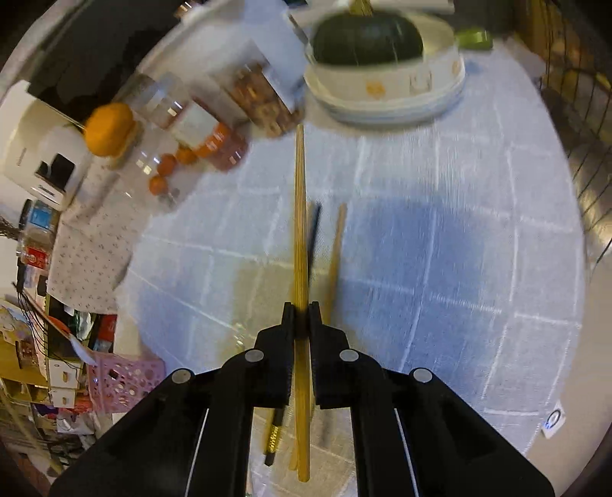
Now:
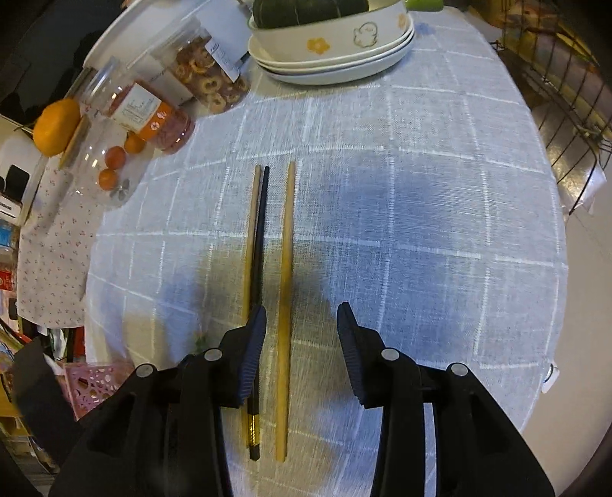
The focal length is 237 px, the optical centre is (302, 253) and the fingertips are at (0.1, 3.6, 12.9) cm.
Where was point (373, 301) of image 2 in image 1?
[400, 343]
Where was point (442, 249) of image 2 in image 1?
[468, 302]
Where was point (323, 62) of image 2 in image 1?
[379, 105]
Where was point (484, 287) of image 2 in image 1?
[500, 340]
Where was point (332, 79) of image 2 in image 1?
[386, 122]
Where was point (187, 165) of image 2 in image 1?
[240, 187]
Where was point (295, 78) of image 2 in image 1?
[351, 118]
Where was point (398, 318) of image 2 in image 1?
[420, 359]
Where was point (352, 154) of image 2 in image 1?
[399, 202]
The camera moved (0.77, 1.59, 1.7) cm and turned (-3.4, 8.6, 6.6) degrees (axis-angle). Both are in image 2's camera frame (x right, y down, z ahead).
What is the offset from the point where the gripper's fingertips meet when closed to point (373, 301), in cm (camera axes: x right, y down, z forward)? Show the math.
In image 1: (400, 343)
Lens distortion: too large to triangulate
Depth by eye ≈ 14.1 cm
Right of the camera ≈ 4.4 cm
Down from the camera ≈ 3.1 cm
Offset = (right, down, depth) − fingertips = (4.4, 3.1, 14.1) − (0.1, 3.6, 12.9) = (4.3, -0.5, 1.2) cm
Between the fingers? maybe
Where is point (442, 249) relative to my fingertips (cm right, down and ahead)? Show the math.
In image 1: (468, 302)
Lens distortion: too large to triangulate
Depth by eye ≈ 13.1 cm
Right of the camera ≈ 8.9 cm
Down from the camera ≈ -0.2 cm
Offset = (right, down, depth) − fingertips = (8.9, -0.2, 13.1) − (0.1, 3.6, 12.9) = (8.8, -3.8, 0.2) cm
Between the fingers? no
